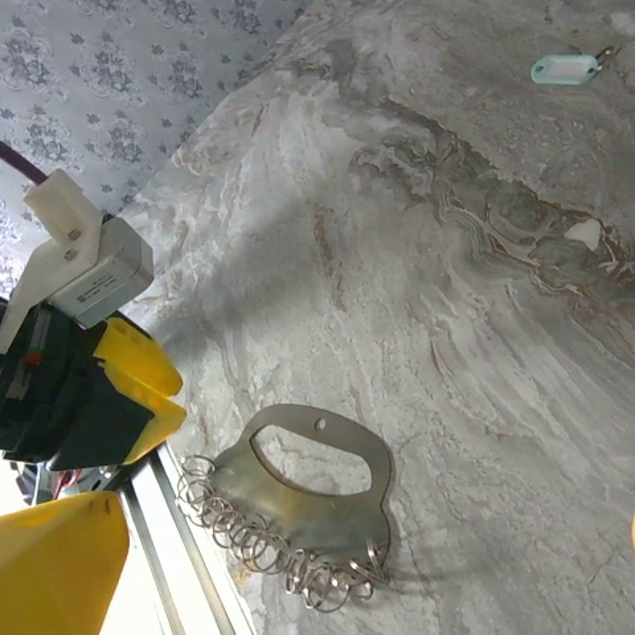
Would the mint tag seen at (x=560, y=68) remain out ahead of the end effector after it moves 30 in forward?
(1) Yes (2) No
(2)
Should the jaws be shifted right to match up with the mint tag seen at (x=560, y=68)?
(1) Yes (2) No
(1)
